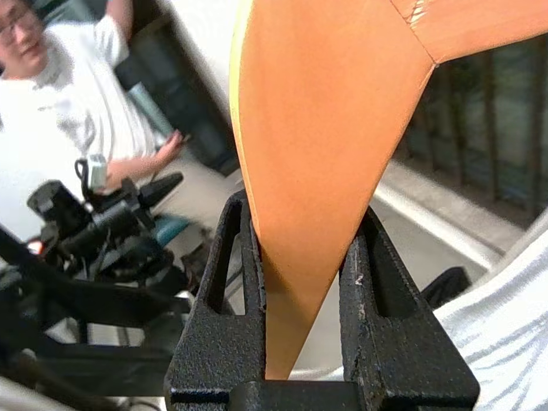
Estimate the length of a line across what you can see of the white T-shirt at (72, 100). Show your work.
True size ≈ 39.1 cm
Opposite edges: (3, 124), (120, 85)
Apparent size = √((120 - 3)² + (124 - 85)²) = 123 px
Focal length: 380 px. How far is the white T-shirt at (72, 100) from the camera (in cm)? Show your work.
Depth = focal length · true size / apparent size = 380 · 39.1 / 123 = 120.8 cm
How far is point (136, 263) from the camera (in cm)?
63.2
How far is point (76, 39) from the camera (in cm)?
128.5
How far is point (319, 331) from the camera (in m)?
1.492
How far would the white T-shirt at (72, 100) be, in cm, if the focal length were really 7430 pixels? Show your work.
Depth = focal length · true size / apparent size = 7430 · 39.1 / 123 = 2361.9 cm
